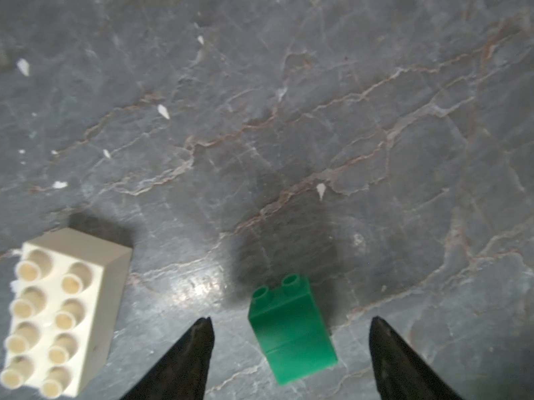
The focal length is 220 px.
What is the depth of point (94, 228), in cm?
10.8
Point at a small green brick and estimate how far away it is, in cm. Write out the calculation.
Pixel: (284, 317)
Endpoints: (258, 341), (321, 316)
Size in pixels = √((321 - 258)² + (341 - 316)²) = 68 px
Actual size ≈ 3.0 cm
Depth = focal length · actual size / size in pixels = 220 · 3.0 / 68 = 9.7 cm
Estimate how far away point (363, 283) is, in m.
0.12
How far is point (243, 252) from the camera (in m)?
0.11
